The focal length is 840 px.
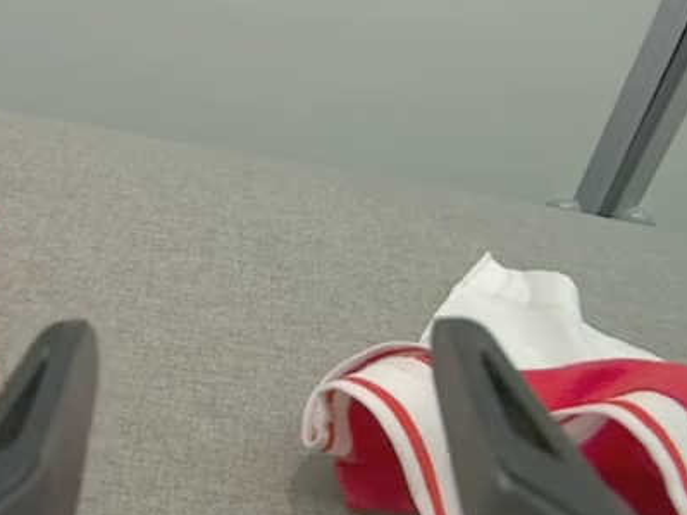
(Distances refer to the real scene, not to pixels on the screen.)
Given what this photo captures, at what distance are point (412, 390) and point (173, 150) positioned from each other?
0.28 meters

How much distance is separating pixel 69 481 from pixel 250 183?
0.35 meters

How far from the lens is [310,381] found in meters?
0.29

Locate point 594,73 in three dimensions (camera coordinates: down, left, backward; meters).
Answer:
(-0.153, -0.207, -0.723)

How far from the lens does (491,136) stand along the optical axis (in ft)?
2.46

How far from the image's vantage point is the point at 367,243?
15.30 inches

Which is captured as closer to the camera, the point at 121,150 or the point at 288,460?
the point at 288,460

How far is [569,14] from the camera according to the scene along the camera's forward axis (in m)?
0.69

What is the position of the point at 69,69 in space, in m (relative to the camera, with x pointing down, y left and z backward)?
(-0.158, 0.231, -0.702)

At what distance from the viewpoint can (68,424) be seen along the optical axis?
8.8 centimetres

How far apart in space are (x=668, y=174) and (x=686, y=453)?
0.64 metres

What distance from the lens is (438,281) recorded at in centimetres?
37.3

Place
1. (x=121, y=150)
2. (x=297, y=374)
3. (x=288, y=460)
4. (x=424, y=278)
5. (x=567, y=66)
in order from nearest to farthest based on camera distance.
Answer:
(x=288, y=460)
(x=297, y=374)
(x=424, y=278)
(x=121, y=150)
(x=567, y=66)

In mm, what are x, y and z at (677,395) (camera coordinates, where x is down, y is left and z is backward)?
(34, -81, -213)

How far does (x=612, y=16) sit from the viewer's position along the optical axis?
697 millimetres

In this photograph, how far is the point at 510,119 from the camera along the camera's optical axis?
29.22 inches

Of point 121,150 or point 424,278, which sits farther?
point 121,150

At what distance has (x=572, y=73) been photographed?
2.368 ft

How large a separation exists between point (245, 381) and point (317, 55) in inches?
18.37

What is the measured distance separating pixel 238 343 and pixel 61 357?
210 millimetres

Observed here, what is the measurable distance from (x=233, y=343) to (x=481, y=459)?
0.22m

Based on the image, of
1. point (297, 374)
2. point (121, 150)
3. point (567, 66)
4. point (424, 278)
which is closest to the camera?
point (297, 374)

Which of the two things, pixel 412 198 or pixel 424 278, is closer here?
pixel 424 278
